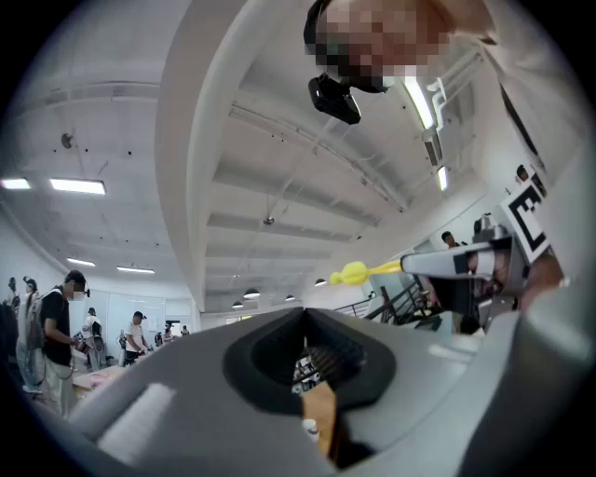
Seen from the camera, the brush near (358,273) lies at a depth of 0.6 feet.
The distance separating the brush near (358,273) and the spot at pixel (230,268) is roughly 19.1 feet.
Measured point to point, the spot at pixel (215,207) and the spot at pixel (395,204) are 16.5 feet apart.
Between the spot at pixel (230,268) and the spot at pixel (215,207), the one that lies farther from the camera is the spot at pixel (230,268).
